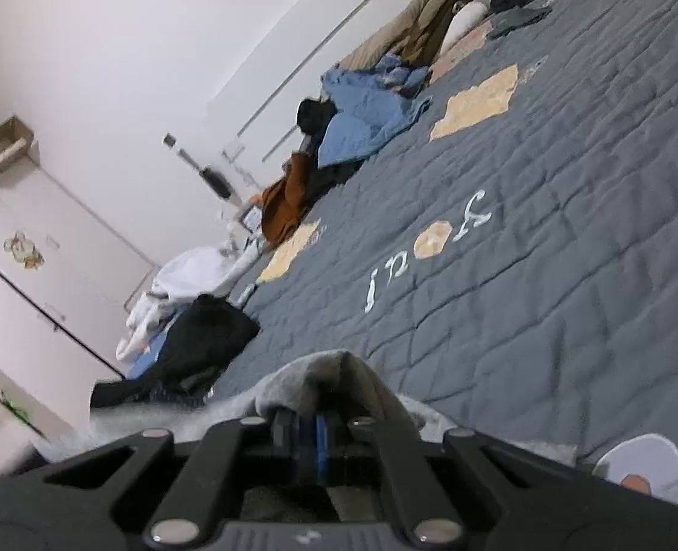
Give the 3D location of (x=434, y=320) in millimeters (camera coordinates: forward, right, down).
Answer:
(425, 92, 43)

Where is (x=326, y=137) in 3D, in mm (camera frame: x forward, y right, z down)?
(1174, -30, -374)

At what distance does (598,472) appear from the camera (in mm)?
199

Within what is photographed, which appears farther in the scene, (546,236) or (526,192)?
(526,192)

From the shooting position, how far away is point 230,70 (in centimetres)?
180.0

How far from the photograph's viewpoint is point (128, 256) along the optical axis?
8.370 feet

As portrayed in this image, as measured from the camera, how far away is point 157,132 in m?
2.081

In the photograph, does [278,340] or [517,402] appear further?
[278,340]

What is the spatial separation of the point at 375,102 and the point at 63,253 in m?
2.030

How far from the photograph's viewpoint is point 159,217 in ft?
7.993

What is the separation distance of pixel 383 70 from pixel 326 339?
3.260ft

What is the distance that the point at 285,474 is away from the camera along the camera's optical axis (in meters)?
0.082

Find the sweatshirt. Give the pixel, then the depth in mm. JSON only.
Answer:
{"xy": [330, 378], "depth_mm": 107}

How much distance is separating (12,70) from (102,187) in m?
0.964

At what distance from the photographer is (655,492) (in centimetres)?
16.0

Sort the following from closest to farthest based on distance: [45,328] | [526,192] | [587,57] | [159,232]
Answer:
1. [526,192]
2. [587,57]
3. [45,328]
4. [159,232]

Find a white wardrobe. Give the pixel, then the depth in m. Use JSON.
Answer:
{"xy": [11, 275], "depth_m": 1.905}

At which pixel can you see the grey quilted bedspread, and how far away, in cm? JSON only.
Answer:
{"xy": [583, 250], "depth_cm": 32.0}

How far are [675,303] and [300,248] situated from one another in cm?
83.6

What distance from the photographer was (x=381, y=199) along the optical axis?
2.674 ft
